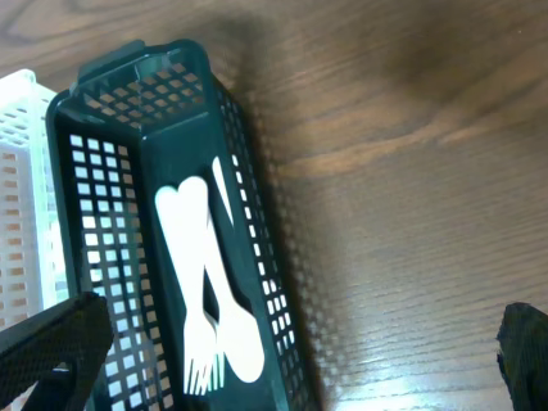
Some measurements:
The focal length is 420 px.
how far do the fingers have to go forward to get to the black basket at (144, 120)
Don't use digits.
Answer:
two hundred fifty millimetres
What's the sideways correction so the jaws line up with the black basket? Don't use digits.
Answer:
one hundred twenty-eight millimetres to the left
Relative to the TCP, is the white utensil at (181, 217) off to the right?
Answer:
no
